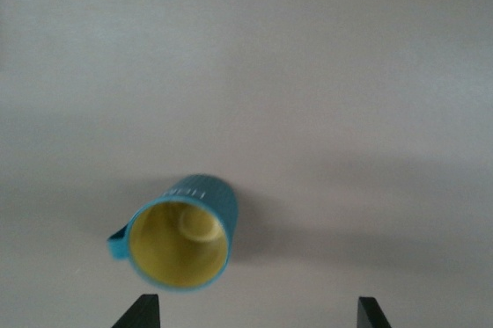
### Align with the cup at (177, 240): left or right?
left

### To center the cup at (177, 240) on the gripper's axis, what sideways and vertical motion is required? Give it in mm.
left: 97 and down: 24

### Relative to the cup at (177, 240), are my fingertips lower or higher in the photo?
lower

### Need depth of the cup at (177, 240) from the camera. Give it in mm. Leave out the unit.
350

